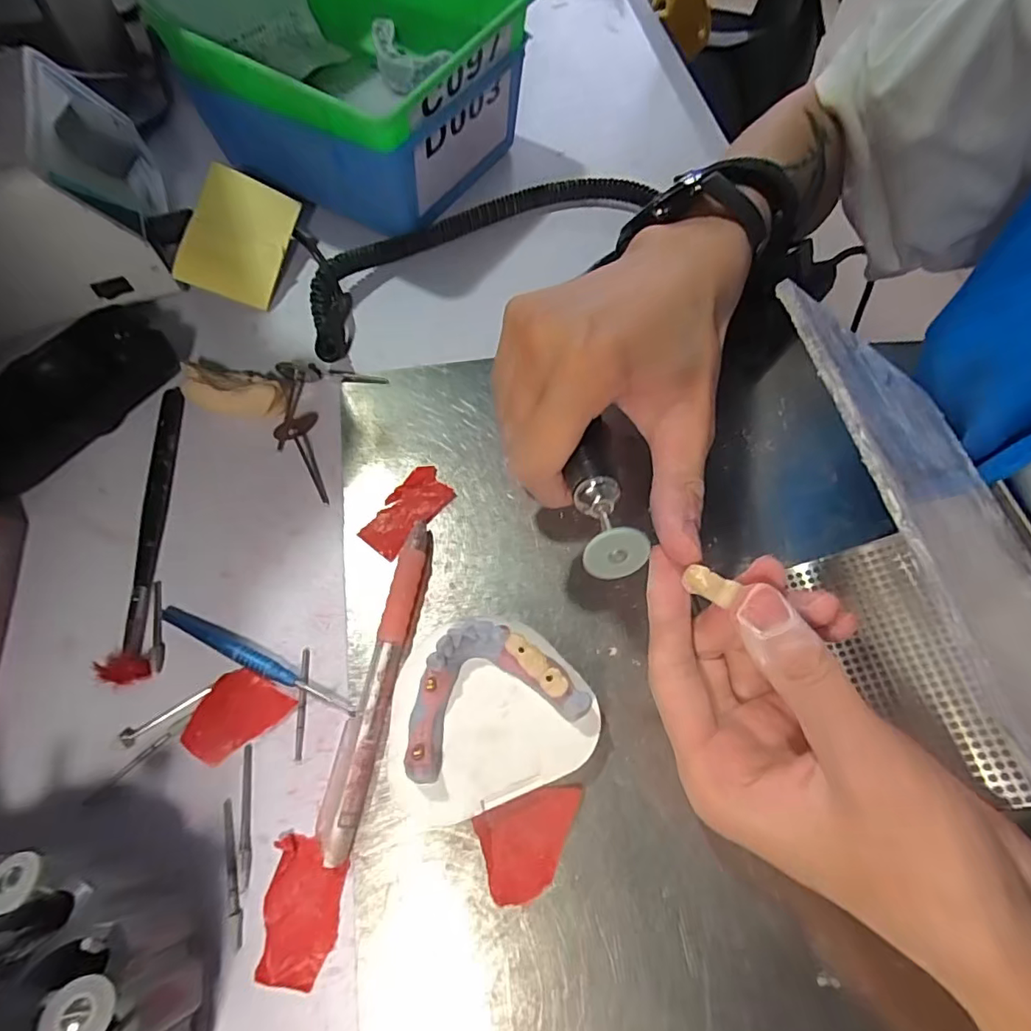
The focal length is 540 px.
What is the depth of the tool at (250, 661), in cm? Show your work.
Opposite edges: (162, 612), (354, 708)
Actual span parallel to the image plane ~ 9.1 cm
Span in the image = sqrt((354 - 162)**2 + (708 - 612)**2) = 215 px
Distance = focal length * actual span / span in the image = 540 * 9.1 / 215 = 22.9 cm
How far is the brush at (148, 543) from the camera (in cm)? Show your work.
Opposite edges: (180, 388), (105, 683)
Actual span parallel to the image plane ~ 14.2 cm
Span in the image = sqrt((180 - 105)**2 + (683 - 388)**2) = 304 px
Distance = focal length * actual span / span in the image = 540 * 14.2 / 304 = 25.2 cm
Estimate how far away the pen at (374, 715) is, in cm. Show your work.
Opposite edges: (427, 526), (325, 865)
Actual span parallel to the image plane ~ 14.6 cm
Span in the image = sqrt((427 - 325)**2 + (865 - 526)**2) = 354 px
Distance = focal length * actual span / span in the image = 540 * 14.6 / 354 = 22.3 cm
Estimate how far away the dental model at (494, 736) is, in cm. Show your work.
Opposite edges: (390, 723), (602, 723)
Actual span parallel to the image plane ~ 8.1 cm
Span in the image = 602 - 390 = 212 px
Distance = focal length * actual span / span in the image = 540 * 8.1 / 212 = 20.6 cm
